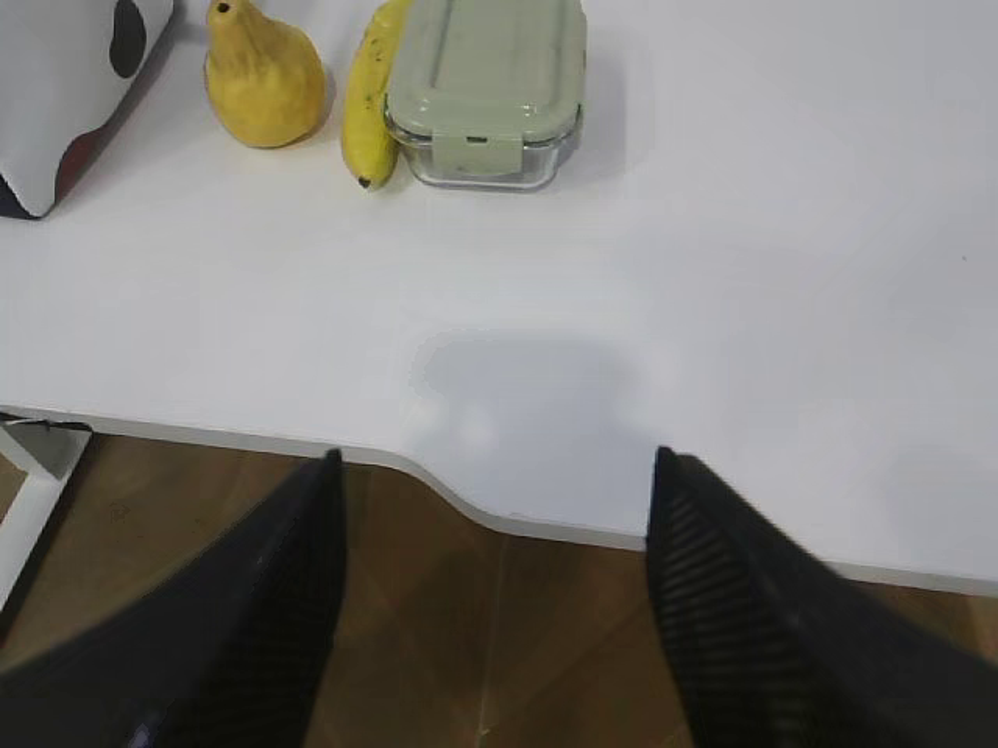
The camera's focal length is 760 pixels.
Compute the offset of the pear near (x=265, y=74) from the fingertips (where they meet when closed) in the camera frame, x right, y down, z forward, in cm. (-13.6, -18.3, 32.4)
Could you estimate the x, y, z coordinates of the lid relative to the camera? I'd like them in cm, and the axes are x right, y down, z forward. (-0.8, -15.1, 42.0)
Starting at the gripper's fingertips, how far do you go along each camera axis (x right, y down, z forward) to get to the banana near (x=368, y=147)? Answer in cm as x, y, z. (-7.5, -13.8, 31.4)
